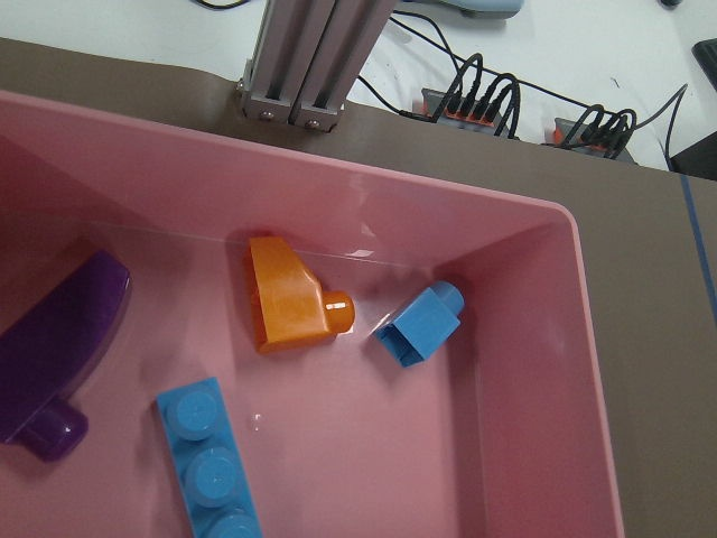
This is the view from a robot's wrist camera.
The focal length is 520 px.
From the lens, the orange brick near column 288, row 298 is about 29.7 centimeters away.
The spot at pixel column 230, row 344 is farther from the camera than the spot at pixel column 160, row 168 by 5.1 centimeters.
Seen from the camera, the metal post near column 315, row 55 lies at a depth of 31.3 centimeters.
